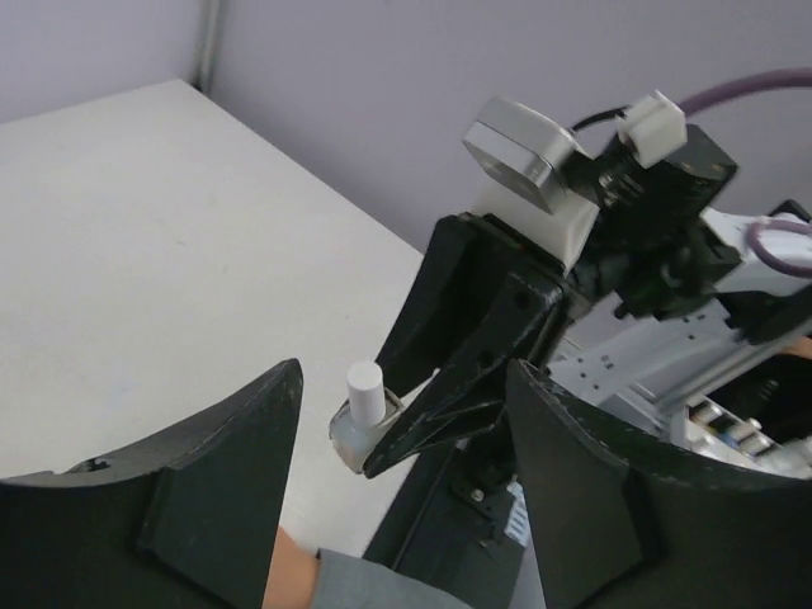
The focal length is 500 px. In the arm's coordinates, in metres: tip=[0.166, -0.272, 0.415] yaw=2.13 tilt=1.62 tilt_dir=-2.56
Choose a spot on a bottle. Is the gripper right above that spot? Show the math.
Bottle: pixel (373, 409)
Where the gripper would land: below the image
Error right in the image ≈ 0.015 m
Error up in the image ≈ 0.027 m
Image right, in the arm's axes = (cos(yaw), sin(yaw)) = (cos(2.13), sin(2.13)) = (-0.531, 0.848)
Image up, in the arm's axes = (-sin(yaw), cos(yaw)) = (-0.848, -0.531)
Move = error right × image right + error up × image up = 0.015 × (-0.531, 0.848) + 0.027 × (-0.848, -0.531) = (-0.031, -0.002) m
Target = tip + move = (0.166, -0.272) + (-0.031, -0.002) = (0.135, -0.274) m
Distance to move = √((-0.031)² + (-0.002)²) = 0.031 m
Lined up (within 0.02 m)? 0.031 ≥ 0.02, so no
